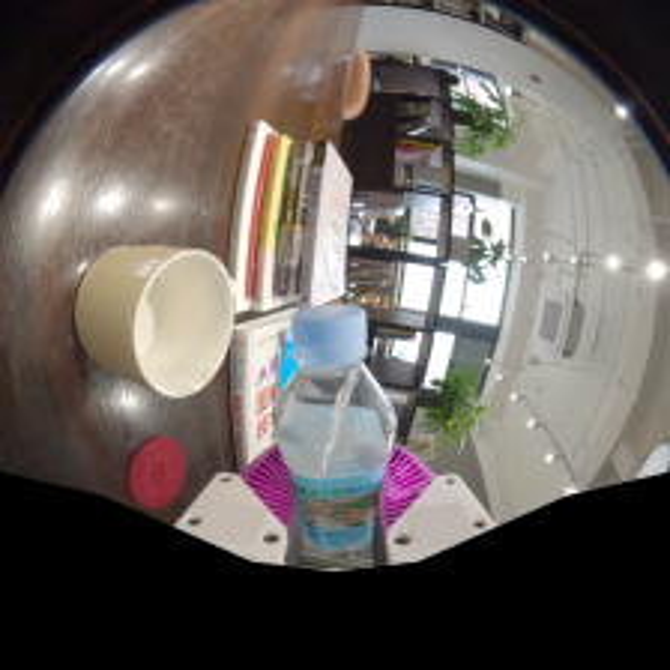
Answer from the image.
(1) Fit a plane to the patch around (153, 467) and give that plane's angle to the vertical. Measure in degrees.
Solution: 89°
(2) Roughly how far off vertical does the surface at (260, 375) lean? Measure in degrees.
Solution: 90°
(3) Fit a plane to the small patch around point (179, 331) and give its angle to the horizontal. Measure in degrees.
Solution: 85°
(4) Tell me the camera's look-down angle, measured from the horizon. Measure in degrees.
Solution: 12°
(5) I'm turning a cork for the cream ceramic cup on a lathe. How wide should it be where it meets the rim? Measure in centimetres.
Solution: 7.6 cm
